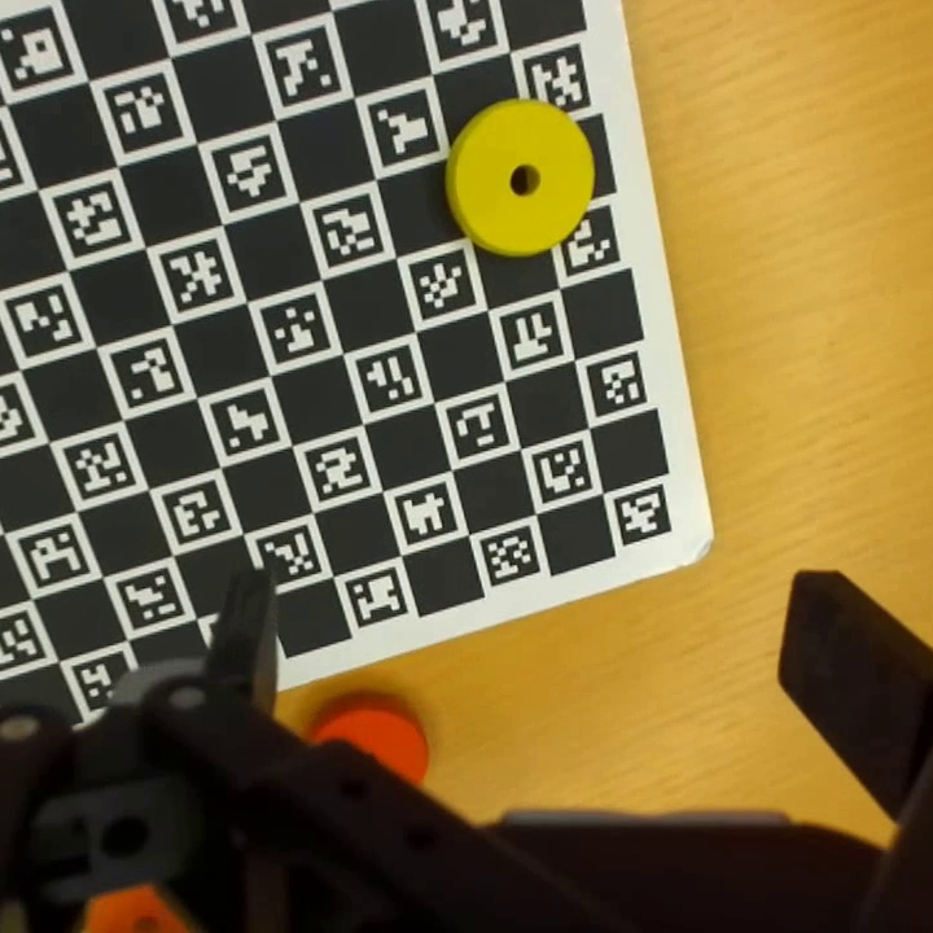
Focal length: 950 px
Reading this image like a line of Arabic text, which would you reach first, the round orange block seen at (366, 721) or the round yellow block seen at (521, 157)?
the round yellow block
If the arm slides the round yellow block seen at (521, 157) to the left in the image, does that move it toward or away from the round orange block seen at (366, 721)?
toward
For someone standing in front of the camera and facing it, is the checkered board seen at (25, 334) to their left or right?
right
